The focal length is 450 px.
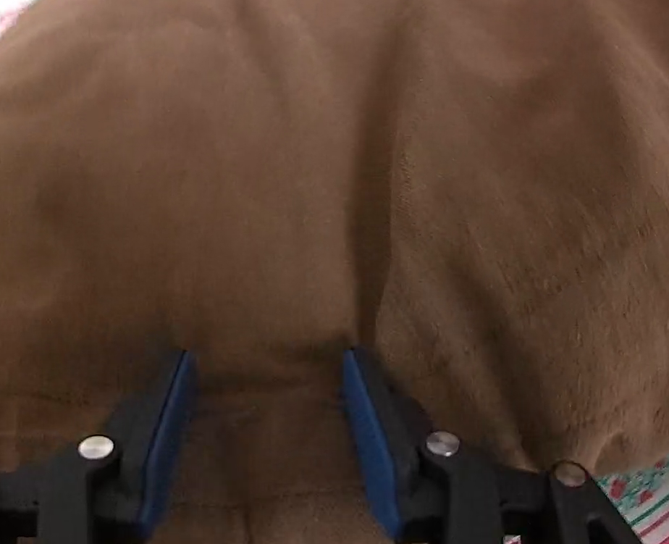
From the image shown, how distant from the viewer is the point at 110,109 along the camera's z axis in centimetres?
12.2

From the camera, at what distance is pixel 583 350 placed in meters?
0.097

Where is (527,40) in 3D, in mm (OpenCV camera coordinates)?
(67, -74, 123)

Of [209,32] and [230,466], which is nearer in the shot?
[230,466]

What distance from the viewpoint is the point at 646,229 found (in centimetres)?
9.7

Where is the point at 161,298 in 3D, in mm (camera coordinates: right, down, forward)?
(-46, 7, 113)

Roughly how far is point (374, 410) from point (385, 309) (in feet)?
0.108

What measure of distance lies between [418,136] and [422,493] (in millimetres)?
94

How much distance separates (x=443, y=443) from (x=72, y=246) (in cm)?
11.0

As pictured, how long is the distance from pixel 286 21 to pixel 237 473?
0.476 ft

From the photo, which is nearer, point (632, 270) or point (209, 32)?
point (632, 270)

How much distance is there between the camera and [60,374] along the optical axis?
10.6 cm

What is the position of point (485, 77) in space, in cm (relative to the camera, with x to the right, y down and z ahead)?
(4.9, -5.9, 12.3)

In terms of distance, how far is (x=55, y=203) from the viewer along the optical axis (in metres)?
0.114

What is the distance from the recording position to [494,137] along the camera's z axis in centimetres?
11.9

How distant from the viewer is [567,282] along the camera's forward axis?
0.103m

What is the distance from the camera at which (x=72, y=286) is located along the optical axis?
4.35 inches

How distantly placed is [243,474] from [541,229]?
0.099 m

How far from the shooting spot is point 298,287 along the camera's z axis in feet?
0.380

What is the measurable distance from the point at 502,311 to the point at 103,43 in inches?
6.11
